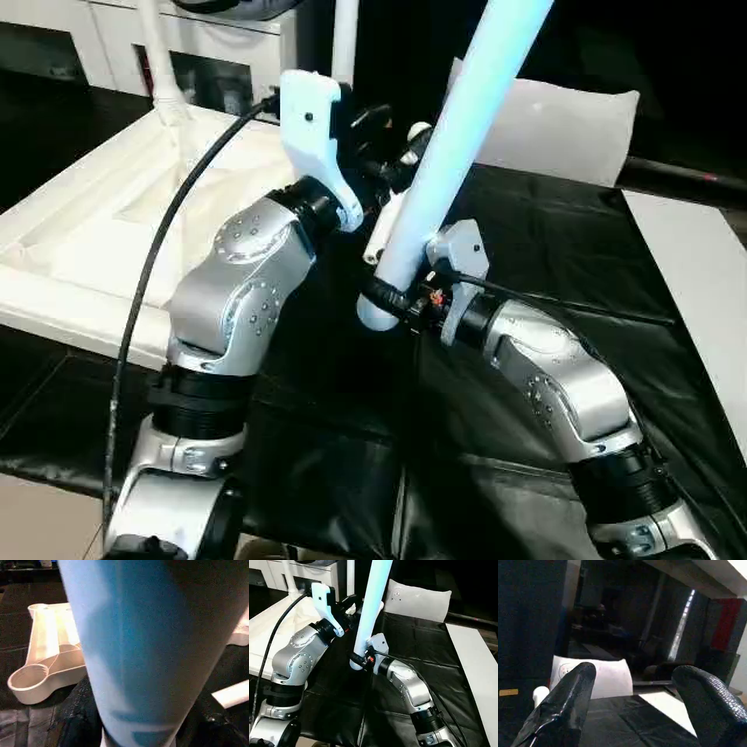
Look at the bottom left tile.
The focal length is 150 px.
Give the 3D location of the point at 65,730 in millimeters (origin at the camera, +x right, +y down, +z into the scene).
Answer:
(-23, 30, 59)

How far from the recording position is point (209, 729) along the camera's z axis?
61mm

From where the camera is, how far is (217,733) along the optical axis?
0.060 meters

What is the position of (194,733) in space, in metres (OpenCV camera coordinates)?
(0.032, 0.036, 0.068)

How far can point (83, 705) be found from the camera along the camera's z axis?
6.8 cm

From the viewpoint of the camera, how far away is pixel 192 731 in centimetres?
7.0

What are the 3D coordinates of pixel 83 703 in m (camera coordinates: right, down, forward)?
(-0.019, 0.022, 0.070)

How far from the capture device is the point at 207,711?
0.214 ft

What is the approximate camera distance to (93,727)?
6.9 cm

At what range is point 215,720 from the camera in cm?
6.2

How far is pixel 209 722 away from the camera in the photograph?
62mm

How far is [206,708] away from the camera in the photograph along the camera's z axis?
0.219 ft
